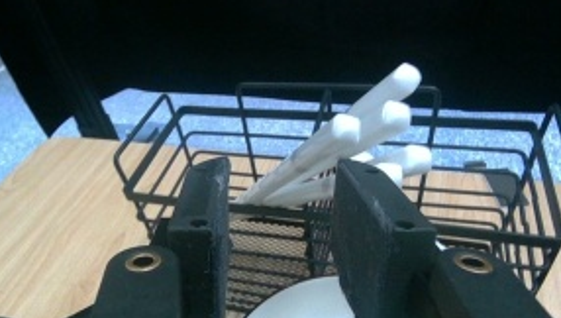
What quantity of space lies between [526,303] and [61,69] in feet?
4.670

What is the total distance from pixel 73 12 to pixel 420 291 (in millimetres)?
1428

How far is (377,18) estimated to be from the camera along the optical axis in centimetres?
109.6

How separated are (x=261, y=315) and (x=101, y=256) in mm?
219

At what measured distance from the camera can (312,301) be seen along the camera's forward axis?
0.197 meters

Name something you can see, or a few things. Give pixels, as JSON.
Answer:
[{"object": "basket", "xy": [514, 181]}]

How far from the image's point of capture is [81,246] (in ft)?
1.202

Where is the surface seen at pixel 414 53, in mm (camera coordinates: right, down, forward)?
(336, -264, 1123)

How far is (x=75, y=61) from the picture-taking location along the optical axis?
50.72 inches

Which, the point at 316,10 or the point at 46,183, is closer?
the point at 46,183

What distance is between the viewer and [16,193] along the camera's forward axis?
43.2 centimetres

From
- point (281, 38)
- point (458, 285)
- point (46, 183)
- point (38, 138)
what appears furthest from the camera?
point (38, 138)

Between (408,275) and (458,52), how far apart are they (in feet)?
3.693

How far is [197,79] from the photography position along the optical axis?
1.376 metres

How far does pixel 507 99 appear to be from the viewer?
1.134 meters

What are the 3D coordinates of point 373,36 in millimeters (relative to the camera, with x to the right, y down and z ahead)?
(234, -310, 1124)

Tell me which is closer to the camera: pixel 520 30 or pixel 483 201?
pixel 483 201

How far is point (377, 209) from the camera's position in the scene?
0.081m
